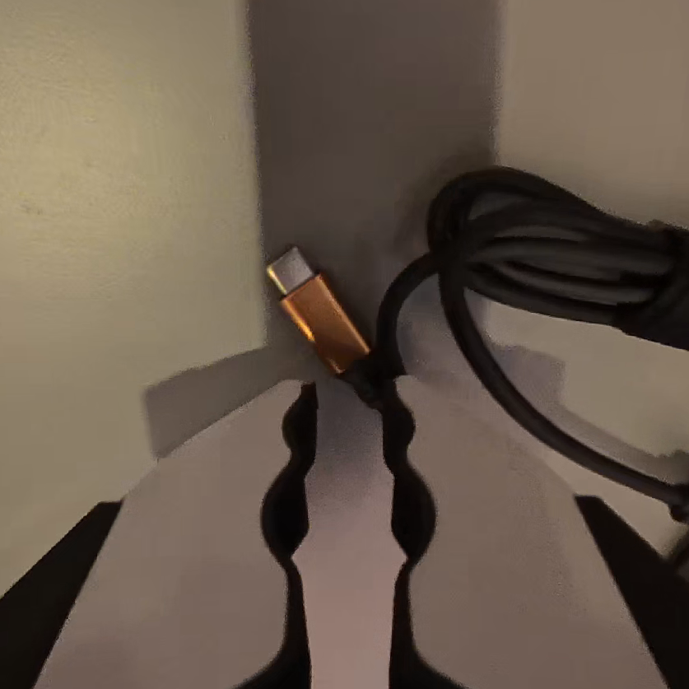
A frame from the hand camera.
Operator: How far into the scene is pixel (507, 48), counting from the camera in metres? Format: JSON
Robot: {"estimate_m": 0.140}
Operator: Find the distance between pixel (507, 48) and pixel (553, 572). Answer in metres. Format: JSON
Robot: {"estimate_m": 0.105}
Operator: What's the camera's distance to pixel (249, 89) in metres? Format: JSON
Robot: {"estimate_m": 0.134}
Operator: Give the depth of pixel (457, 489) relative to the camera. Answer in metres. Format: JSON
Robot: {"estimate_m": 0.095}
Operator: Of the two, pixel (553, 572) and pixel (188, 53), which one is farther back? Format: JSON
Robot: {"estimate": "pixel (188, 53)"}
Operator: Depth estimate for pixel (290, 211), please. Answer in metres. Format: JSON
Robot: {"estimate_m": 0.142}
